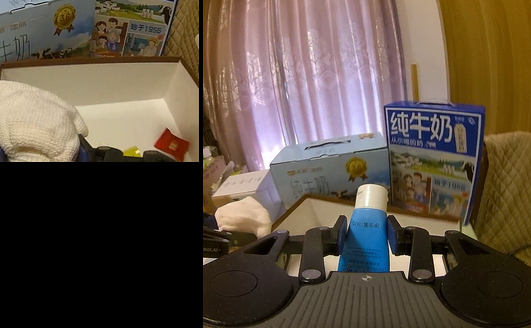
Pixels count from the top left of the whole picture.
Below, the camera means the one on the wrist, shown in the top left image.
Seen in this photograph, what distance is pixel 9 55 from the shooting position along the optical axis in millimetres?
339

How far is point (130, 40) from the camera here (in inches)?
20.71

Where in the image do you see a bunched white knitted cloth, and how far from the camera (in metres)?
(39, 130), 0.118 metres

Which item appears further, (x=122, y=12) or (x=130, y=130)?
(x=122, y=12)

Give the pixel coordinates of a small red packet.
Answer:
[171, 144]

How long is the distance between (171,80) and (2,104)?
0.397m

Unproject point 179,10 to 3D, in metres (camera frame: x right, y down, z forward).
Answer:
(0.279, -0.227, 0.675)

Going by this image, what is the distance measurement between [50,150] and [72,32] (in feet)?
1.049

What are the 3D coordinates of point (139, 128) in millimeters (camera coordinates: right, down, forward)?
(83, 92, 431)

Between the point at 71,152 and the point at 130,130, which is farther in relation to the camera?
the point at 130,130

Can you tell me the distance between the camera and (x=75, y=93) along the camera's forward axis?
1.366 feet

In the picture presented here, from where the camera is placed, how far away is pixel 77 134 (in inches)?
5.32

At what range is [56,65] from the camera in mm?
362

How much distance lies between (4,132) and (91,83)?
297 mm

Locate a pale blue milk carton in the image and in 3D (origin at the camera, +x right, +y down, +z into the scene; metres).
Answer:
(16, 39), at (-0.132, -0.068, 0.331)

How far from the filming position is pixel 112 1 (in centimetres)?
45.8

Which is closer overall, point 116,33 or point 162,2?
point 162,2

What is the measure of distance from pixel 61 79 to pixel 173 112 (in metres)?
0.254

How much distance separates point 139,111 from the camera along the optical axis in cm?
46.3

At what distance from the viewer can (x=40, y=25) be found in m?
0.347

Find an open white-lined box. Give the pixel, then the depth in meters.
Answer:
(121,80), 0.423 meters
